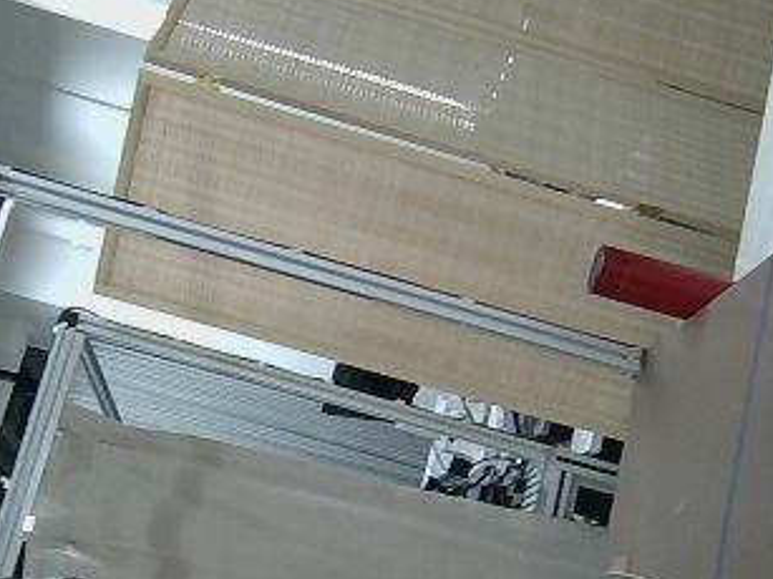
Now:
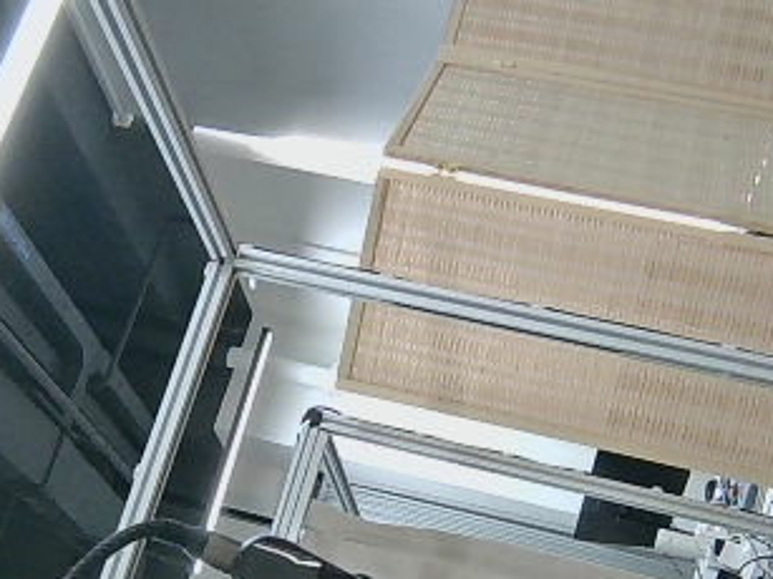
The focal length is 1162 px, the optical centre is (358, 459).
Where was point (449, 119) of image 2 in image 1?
[211, 22]
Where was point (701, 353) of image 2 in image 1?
[443, 304]
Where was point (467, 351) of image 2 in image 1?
[224, 274]
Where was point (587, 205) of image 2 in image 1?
[346, 129]
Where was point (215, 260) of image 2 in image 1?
out of view
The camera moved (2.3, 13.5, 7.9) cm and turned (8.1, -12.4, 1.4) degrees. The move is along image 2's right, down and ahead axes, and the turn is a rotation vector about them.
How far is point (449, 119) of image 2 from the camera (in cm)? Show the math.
Same point in image 1: (211, 22)
Lens distortion: small
Without the rotation = (211, 22) rotated by (-8.1, 12.4, -1.4) degrees = (457, 204)
Shift in y = 204 - 119 = 85 px
Pixels from centre = 204 - 459 = -255 px
Depth = (focal length × move down - pixels from centre × move ahead) / shift = (1162 × 13.5 - (-255) × 7.9) / 85 = (15687 - (-2014.5)) / 85 = 17701.5 / 85 = 208.3 cm
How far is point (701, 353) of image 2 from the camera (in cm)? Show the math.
Same point in image 1: (443, 304)
Lens distortion: small
Without the rotation = (443, 304) rotated by (-8.1, 12.4, -1.4) degrees = (700, 462)
Shift in y = 462 - 353 = 109 px
Pixels from centre = 462 - 459 = 3 px
Depth = (focal length × move down - pixels from centre × move ahead) / shift = (1162 × 13.5 - 3 × 7.9) / 109 = (15687 - 23.7) / 109 = 15663.3 / 109 = 143.7 cm
